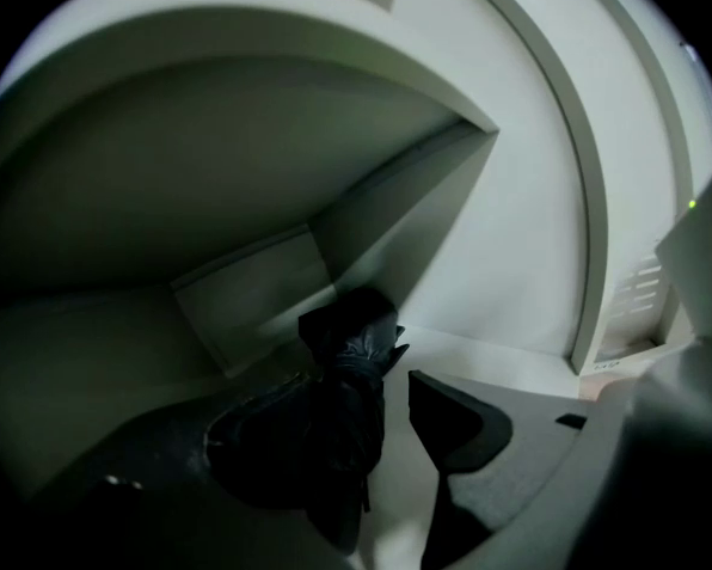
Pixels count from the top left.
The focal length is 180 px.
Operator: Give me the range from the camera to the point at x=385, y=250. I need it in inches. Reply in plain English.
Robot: The point at x=385, y=250 appears at a camera distance of 9.2 in.
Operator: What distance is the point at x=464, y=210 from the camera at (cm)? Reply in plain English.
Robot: The point at x=464, y=210 appears at a camera distance of 13.4 cm.
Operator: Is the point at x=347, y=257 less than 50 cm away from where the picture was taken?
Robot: yes
